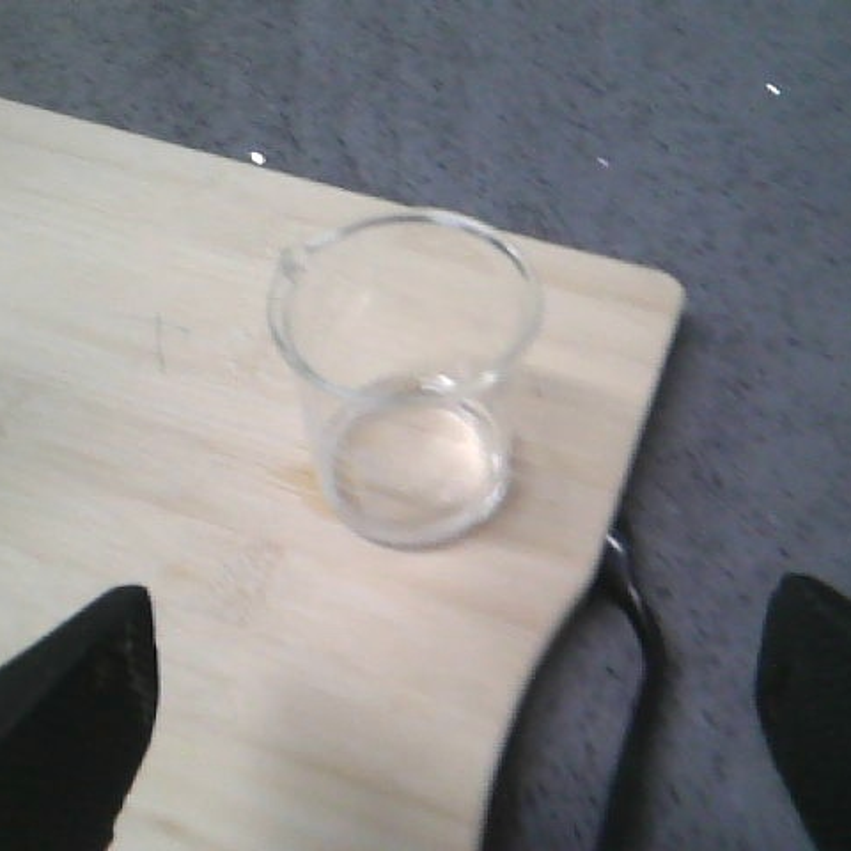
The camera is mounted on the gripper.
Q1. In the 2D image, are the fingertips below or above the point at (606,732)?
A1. Above.

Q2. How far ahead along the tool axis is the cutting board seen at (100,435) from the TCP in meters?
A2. Approx. 0.095 metres.

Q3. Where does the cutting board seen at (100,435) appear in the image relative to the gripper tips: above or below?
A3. Above.

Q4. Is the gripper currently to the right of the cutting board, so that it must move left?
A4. Yes.

